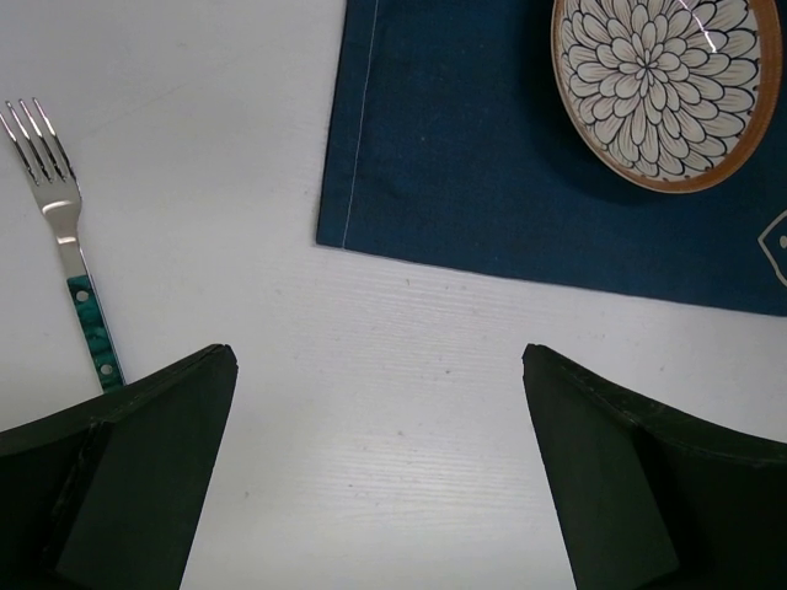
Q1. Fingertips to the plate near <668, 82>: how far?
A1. Roughly 14.6 inches.

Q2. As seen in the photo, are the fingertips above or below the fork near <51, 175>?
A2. In the photo, the fingertips are below the fork near <51, 175>.

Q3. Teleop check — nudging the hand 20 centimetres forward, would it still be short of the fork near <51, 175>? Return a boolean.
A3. false

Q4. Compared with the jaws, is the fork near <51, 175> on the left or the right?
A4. I'd say left.

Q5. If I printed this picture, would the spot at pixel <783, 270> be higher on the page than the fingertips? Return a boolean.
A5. True.

